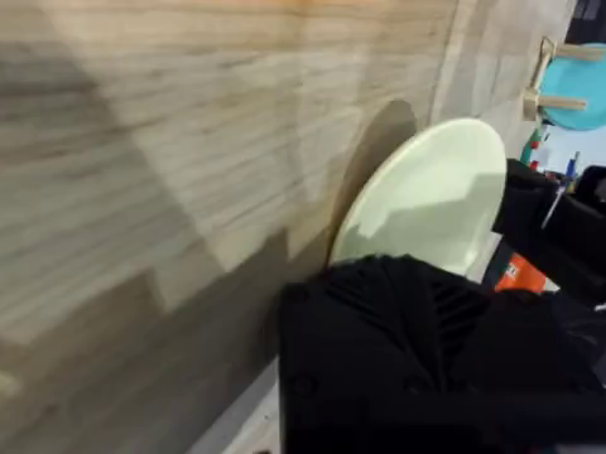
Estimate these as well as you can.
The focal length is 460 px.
Between the point at (516,206) and the point at (178,30), the one closer to the camera is the point at (178,30).
Between the point at (134,75) and the point at (520,242), the one closer to the camera is the point at (134,75).
Between the point at (381,83) and the point at (220,211), the one closer to the camera is the point at (220,211).
